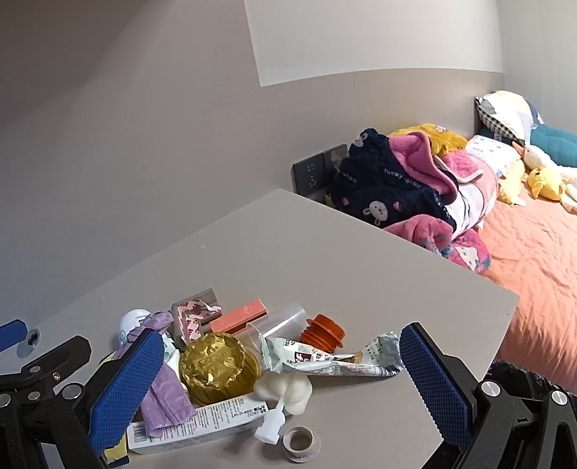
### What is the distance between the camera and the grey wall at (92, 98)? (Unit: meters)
Maybe 0.316 meters.

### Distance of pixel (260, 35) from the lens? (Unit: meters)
0.446 meters from the camera.

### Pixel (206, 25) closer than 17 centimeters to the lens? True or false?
false

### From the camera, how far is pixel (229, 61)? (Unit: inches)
Maybe 17.1 inches.

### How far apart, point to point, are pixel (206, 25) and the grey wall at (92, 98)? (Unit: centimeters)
roughly 22.0 centimeters

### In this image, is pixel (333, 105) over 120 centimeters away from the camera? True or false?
false

